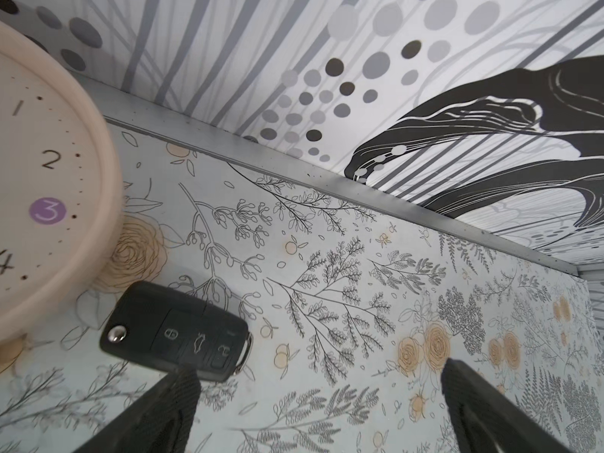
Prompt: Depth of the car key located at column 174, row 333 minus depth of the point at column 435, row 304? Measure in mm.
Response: -130

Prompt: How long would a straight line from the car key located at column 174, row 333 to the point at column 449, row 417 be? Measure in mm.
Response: 122

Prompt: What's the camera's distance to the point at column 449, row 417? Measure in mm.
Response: 74

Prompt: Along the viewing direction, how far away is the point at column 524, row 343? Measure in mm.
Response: 334

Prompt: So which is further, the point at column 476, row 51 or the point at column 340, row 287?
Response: point at column 340, row 287

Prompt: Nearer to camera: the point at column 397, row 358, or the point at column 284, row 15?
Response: point at column 284, row 15

